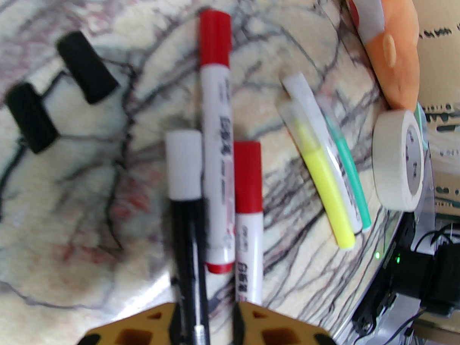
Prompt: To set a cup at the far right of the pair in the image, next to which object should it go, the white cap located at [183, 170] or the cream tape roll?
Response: The cream tape roll

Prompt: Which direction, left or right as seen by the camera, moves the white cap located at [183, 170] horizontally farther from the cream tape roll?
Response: Left

